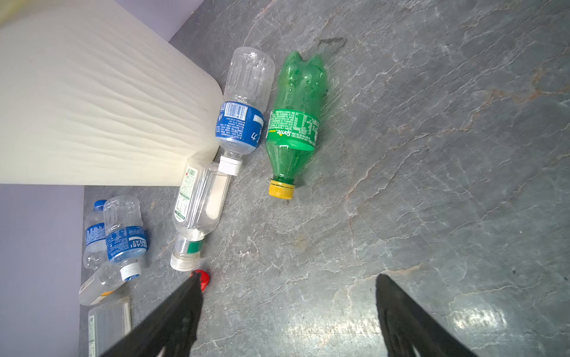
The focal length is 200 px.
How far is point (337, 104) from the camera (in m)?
0.258
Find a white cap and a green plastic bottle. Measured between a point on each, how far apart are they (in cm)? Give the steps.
White cap: pixel (230, 165), depth: about 28.1 cm
Green plastic bottle: pixel (301, 81), depth: about 22.6 cm
Offset across the image: about 13.0 cm
Depth offset = 28.1 - 22.6 = 5.5 cm
Straight-line distance = sqrt(offset across the image^2 + depth offset^2) = sqrt(13.0^2 + 5.5^2) = 14.1 cm
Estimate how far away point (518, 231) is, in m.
0.165
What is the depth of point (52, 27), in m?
0.171
